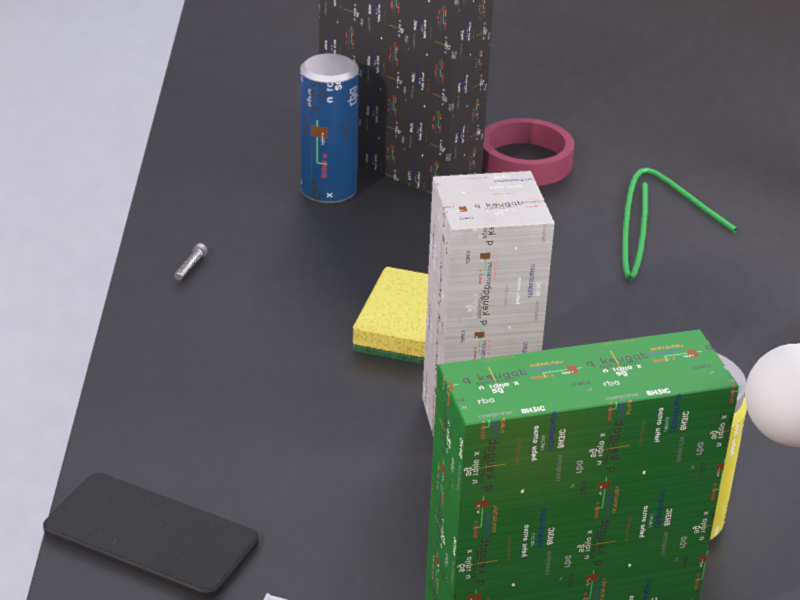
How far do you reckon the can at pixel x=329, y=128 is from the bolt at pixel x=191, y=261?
Looks like 0.18 m.
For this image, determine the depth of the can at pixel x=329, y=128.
It's about 1.44 m away.
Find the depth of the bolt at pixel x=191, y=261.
The bolt at pixel x=191, y=261 sits about 1.39 m away.
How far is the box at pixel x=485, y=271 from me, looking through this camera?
1.11 m or so.
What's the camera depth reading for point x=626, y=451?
Point x=626, y=451 sits about 0.94 m away.
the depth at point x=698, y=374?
Estimated at 0.94 m.
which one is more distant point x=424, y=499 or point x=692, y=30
Point x=692, y=30 is the farther one.
